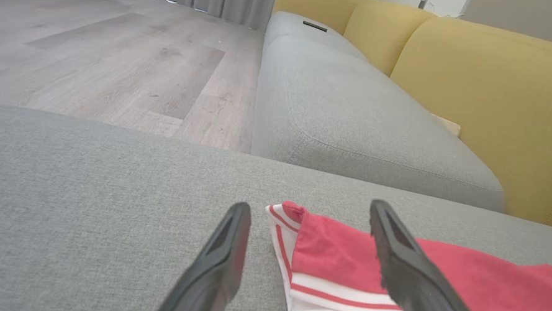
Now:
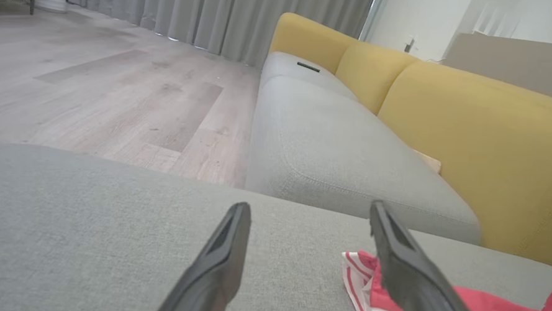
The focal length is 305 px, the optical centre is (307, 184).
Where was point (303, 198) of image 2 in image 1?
[315, 164]
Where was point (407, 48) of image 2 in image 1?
[421, 4]
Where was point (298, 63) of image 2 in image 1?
[304, 22]
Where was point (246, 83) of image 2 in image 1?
[249, 47]
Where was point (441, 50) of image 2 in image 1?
[460, 4]
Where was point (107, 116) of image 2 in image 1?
[103, 82]
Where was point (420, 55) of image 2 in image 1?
[435, 11]
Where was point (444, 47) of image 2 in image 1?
[463, 1]
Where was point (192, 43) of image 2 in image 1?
[191, 5]
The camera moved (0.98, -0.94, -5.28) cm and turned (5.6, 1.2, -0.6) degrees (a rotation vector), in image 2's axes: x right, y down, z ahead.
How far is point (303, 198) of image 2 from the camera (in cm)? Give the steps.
Match in image 1: (315, 164)
Lens distortion: small
Corrected for the turn = (315, 164) rotated by (-5.6, -1.2, 0.6) degrees = (309, 194)
Shift in x = 309 - 303 = 6 px, too small to triangulate
Estimated depth ~ 60.9 cm
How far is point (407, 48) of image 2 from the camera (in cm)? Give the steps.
Match in image 1: (421, 4)
Lens distortion: small
Corrected for the turn = (421, 4) rotated by (-5.6, -1.2, 0.6) degrees = (410, 44)
Shift in y = 44 - 48 = -4 px, too small to triangulate
Estimated depth ~ 223.9 cm
